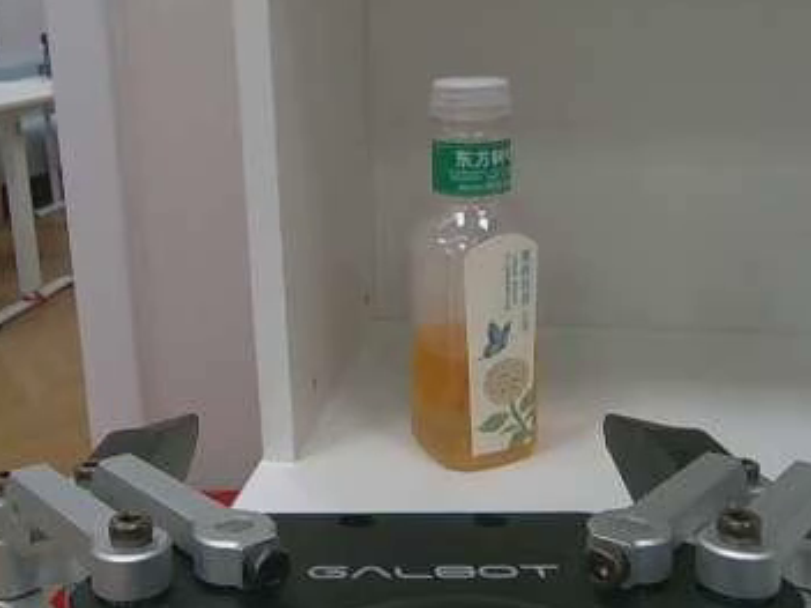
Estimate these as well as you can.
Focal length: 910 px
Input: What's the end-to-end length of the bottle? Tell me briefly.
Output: 20.1 centimetres end to end.
